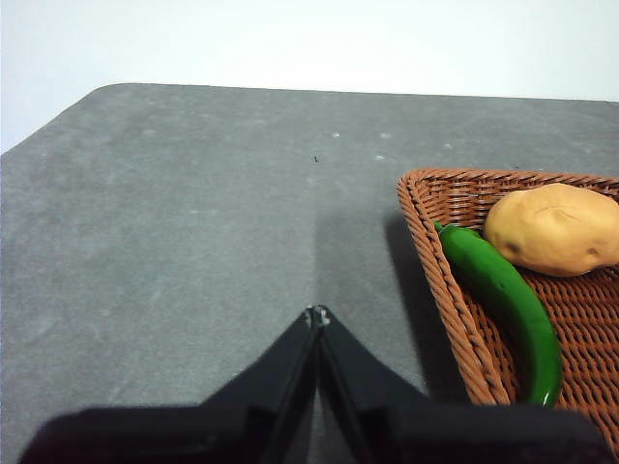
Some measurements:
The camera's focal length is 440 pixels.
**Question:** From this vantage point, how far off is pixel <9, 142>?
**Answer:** Roughly 0.768 m from the viewpoint.

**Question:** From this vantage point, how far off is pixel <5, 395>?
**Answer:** Roughly 0.238 m from the viewpoint.

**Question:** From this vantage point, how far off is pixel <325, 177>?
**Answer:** Roughly 0.478 m from the viewpoint.

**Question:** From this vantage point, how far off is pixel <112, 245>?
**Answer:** Roughly 0.356 m from the viewpoint.

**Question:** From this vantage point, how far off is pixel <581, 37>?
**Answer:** Roughly 0.732 m from the viewpoint.

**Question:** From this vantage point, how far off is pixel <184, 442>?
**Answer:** Roughly 0.052 m from the viewpoint.

